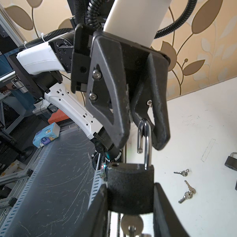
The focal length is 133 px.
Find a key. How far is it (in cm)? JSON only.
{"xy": [131, 224], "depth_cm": 8.9}
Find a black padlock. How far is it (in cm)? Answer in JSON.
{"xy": [130, 188], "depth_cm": 8.8}
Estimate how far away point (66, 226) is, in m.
0.419
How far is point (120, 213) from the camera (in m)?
0.089
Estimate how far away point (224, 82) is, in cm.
63.9
